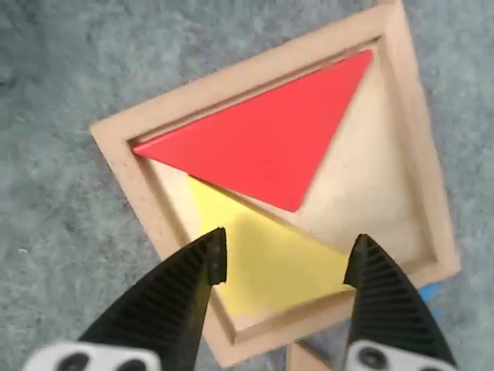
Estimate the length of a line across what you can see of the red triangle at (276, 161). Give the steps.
Actual size ~ 5.1 cm
Edges: (251, 98), (296, 210)
Apparent size = sqrt((296 - 251)**2 + (210 - 98)**2) = 121 px
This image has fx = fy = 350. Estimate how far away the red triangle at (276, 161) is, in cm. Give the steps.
Distance = focal length * actual size / apparent size = 350 * 5.1 / 121 = 14.8 cm
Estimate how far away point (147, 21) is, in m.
0.125
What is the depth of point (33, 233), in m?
0.141
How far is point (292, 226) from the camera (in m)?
0.154
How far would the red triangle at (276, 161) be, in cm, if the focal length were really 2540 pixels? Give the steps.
Distance = focal length * actual size / apparent size = 2540 * 5.1 / 121 = 107.1 cm
